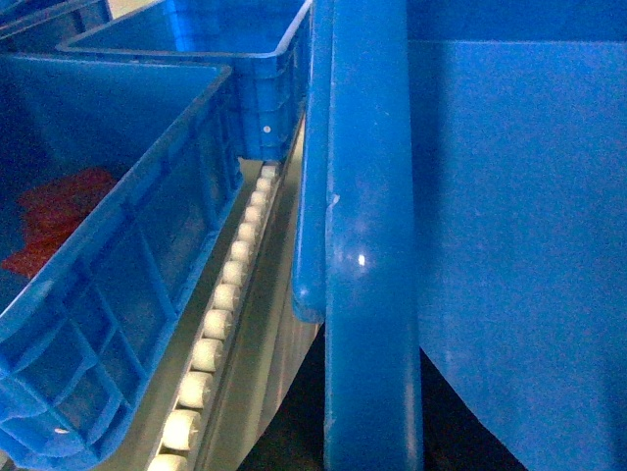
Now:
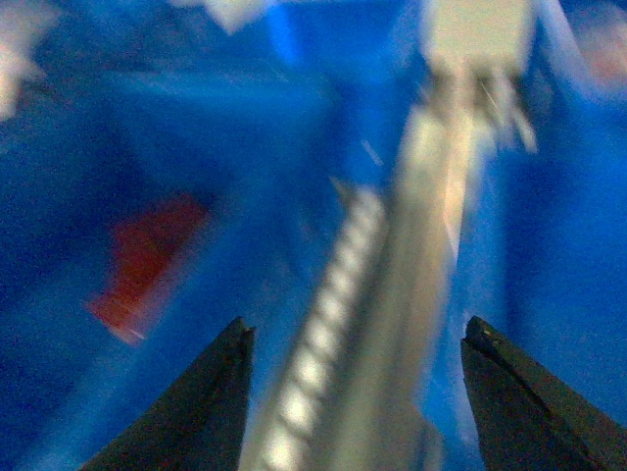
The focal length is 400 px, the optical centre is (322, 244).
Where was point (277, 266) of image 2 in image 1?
[191, 212]
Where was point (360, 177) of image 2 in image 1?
[264, 158]
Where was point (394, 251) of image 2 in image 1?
[291, 212]
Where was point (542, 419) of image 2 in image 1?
on the gripper
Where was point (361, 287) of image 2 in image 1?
[264, 240]
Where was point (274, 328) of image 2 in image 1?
[189, 266]
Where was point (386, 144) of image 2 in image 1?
[284, 130]
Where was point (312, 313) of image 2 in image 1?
[222, 259]
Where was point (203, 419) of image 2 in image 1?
on the gripper
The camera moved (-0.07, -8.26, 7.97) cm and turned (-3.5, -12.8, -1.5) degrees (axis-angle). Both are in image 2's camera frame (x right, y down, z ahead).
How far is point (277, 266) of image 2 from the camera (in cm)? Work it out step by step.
Same point in image 1: (191, 212)
Lens distortion: small
Without the rotation = (191, 212) rotated by (3.5, 12.8, 1.5) degrees = (285, 187)
Disparity in y = 187 - 266 = -79 px
Pixels from centre = 187 - 244 = -57 px
Depth = (focal length · move down - pixels from centre · move ahead) / disparity = (400 · (-8.26) - (-57) · 7.97) / (-79) = (-3304 - (-454.29)) / (-79) = -2849.71 / (-79) = 36.1 cm
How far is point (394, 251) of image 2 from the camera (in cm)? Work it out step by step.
Same point in image 1: (291, 212)
Lens distortion: small
Without the rotation = (291, 212) rotated by (3.5, 12.8, 1.5) degrees = (382, 187)
Disparity in y = 187 - 251 = -64 px
Pixels from centre = 187 - 244 = -57 px
Depth = (focal length · move down - pixels from centre · move ahead) / disparity = (400 · (-8.26) - (-57) · 7.97) / (-64) = (-3304 - (-454.29)) / (-64) = -2849.71 / (-64) = 44.5 cm
